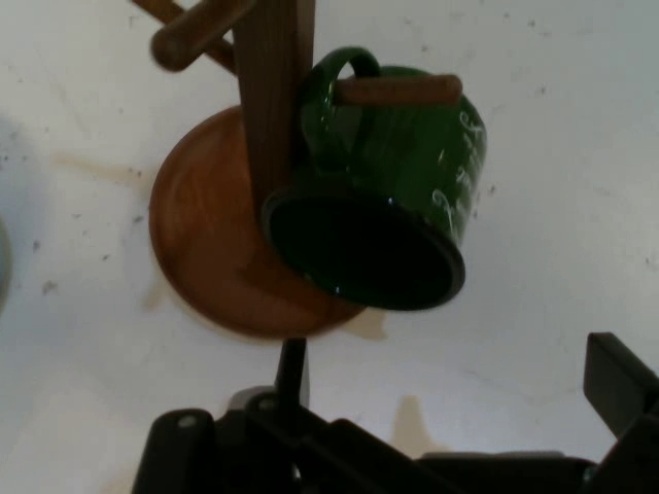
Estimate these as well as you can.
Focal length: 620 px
the spot at x=439, y=34 vs the spot at x=57, y=437 nearer ... The spot at x=57, y=437
green mug (x, y) ... x=396, y=197
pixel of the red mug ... No red mug visible
